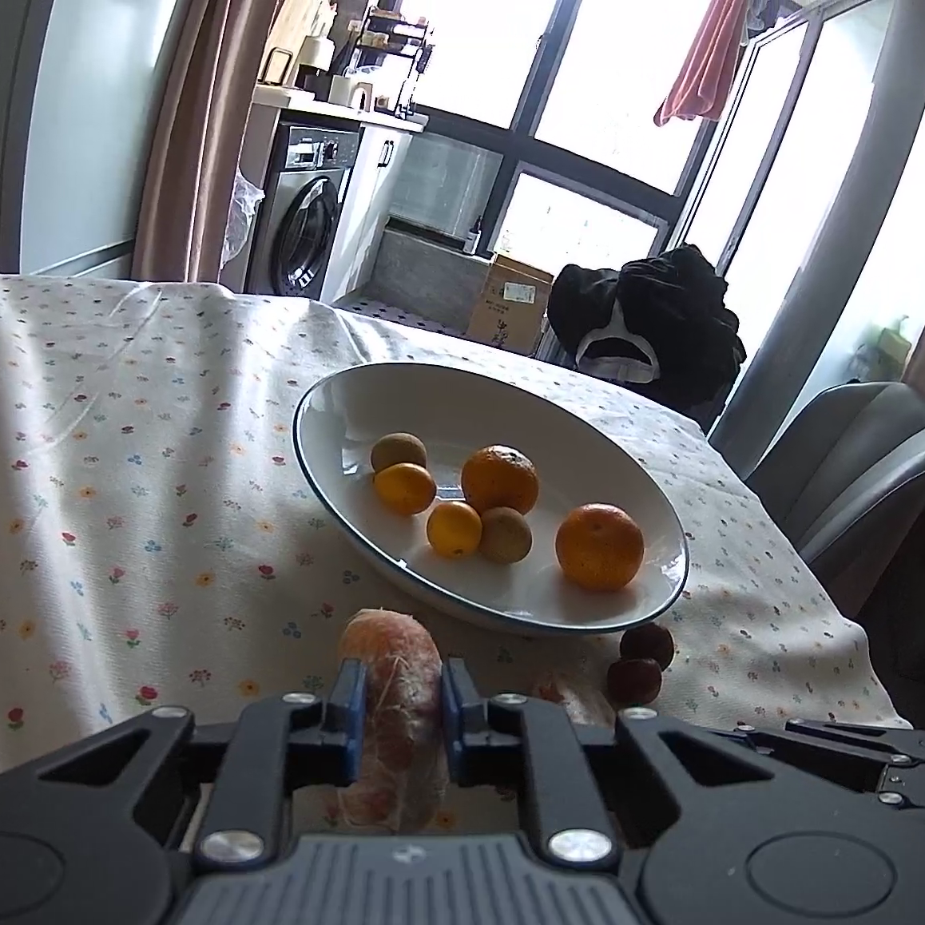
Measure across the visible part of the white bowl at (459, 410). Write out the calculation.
Real span ≈ 19.5 cm
Edge pixels: (294, 415), (682, 589)
Span in the image = √((682 - 294)² + (589 - 415)²) = 425 px
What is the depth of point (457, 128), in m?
2.296
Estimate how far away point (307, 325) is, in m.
0.453
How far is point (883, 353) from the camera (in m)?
0.978
